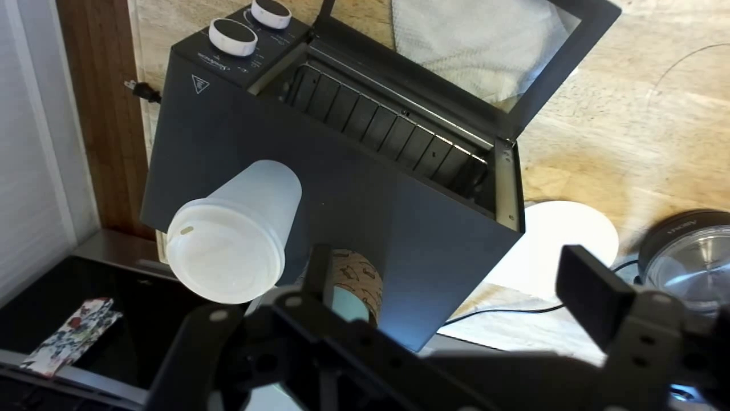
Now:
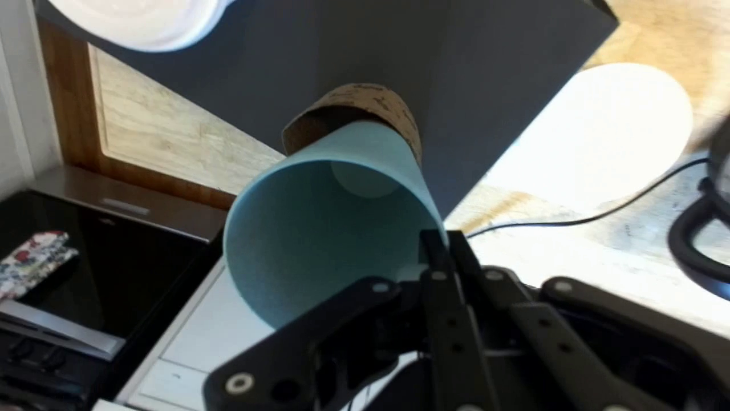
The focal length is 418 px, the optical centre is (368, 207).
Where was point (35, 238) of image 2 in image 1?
[85, 305]
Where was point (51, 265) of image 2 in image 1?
[100, 329]
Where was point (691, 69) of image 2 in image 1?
[614, 199]
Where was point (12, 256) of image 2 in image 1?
[67, 323]
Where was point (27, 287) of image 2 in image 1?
[81, 352]
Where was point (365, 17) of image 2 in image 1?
[360, 231]
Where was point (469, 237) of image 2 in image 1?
[460, 319]
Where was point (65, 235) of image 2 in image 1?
[110, 300]
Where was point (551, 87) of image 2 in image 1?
[486, 271]
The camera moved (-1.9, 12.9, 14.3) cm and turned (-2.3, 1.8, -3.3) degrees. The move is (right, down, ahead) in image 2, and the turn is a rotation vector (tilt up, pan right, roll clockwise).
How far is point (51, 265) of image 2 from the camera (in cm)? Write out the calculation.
Same point in image 1: (100, 329)
Lens distortion: small
Corrected for the turn = (100, 329) rotated by (2.3, -1.8, 3.3) degrees = (78, 297)
Disparity in y = 297 - 265 = 32 px
Pixels from centre = 297 - 207 = 90 px
Depth = (focal length * move down - pixels from centre * move ahead) / disparity = (418 * 12.9 - 90 * 14.3) / 32 = (5392.2 - 1287) / 32 = 4105.2 / 32 = 128.3 cm
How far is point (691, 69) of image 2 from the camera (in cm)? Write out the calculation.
Same point in image 1: (614, 199)
Lens distortion: small
Corrected for the turn = (614, 199) rotated by (2.3, -1.8, 3.3) degrees = (597, 196)
Disparity in y = 196 - 69 = 127 px
Pixels from centre = 196 - 207 = -11 px
Depth = (focal length * move down - pixels from centre * move ahead) / disparity = (418 * 12.9 - (-11) * 14.3) / 127 = (5392.2 - (-157.3)) / 127 = 5549.5 / 127 = 43.7 cm
